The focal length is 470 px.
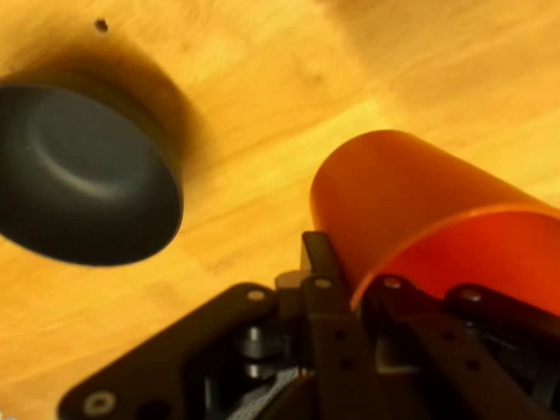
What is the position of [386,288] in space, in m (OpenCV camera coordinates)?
(0.028, 0.021, 0.129)

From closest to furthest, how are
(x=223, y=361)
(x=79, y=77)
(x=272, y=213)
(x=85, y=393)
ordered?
1. (x=85, y=393)
2. (x=223, y=361)
3. (x=79, y=77)
4. (x=272, y=213)

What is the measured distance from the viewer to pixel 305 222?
446mm

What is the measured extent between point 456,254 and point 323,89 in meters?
0.189

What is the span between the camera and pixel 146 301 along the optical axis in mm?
548

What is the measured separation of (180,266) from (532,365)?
422mm

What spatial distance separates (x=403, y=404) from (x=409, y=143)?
11.6 centimetres

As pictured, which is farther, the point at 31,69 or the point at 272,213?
the point at 272,213

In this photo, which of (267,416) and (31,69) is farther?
(31,69)

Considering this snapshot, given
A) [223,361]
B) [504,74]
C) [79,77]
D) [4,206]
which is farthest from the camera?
[4,206]

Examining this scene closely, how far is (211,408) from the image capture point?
0.350 ft

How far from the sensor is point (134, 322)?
0.581m

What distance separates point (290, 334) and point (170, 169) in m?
0.217

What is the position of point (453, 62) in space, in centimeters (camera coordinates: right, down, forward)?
(11.8, -10.1, 33.3)

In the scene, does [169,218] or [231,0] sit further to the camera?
[169,218]

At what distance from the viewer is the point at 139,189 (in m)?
0.402

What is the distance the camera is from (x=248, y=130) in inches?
14.75

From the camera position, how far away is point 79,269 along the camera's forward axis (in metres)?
0.510

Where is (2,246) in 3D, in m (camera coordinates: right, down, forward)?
(-0.298, 0.039, 0.487)

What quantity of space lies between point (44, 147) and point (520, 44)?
36.5 centimetres

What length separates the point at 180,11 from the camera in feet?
1.019

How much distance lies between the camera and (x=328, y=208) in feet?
0.572

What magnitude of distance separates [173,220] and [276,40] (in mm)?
153
